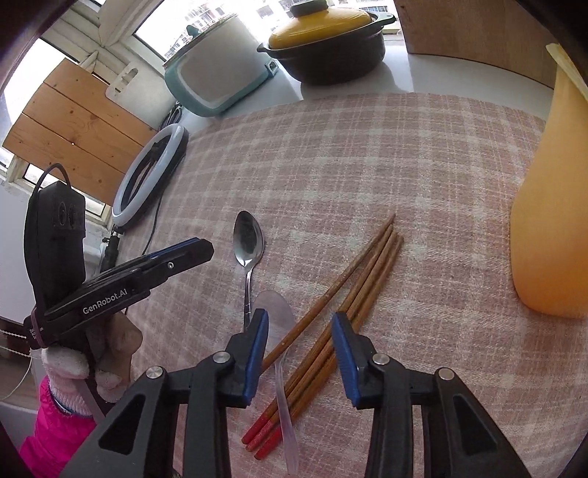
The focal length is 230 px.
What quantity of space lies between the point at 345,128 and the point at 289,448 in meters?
0.299

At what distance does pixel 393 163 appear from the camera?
6.64 inches

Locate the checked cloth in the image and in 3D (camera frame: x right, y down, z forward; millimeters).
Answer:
[367, 154], at (65, -92, 182)

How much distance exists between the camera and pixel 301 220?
19.2 cm

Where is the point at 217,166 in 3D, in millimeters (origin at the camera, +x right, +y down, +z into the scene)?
(-106, -121, 276)

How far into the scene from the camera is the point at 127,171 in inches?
16.81

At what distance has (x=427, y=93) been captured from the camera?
0.564 feet

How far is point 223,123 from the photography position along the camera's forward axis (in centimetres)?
31.4

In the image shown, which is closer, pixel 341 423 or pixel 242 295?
pixel 341 423

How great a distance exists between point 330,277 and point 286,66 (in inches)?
11.08

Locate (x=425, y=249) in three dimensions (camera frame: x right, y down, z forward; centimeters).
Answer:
(9.1, -0.4, 14.1)

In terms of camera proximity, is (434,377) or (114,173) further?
(114,173)

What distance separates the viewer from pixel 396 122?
0.178 m

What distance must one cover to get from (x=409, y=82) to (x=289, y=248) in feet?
0.819

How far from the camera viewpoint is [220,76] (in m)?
0.266

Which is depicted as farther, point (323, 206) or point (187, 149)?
point (187, 149)

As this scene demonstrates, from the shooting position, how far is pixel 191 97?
264 mm

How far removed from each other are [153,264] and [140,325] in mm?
201
